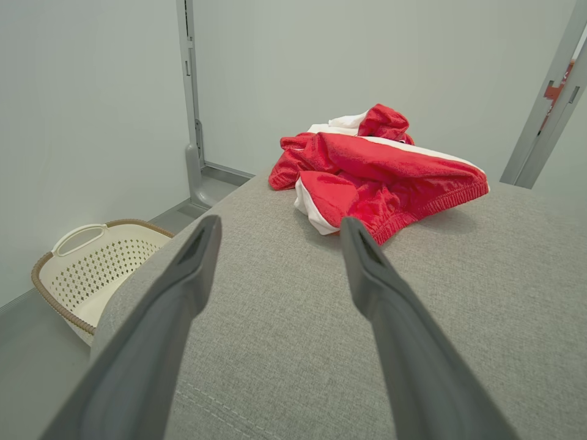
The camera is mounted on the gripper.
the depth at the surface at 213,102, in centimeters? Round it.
100 cm.
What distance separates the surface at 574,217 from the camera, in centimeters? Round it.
39 cm.
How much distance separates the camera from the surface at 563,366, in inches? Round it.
9 in.
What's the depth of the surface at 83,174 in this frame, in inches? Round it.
22 in.
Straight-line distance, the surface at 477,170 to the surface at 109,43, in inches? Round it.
26 in.
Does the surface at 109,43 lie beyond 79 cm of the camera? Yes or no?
No.
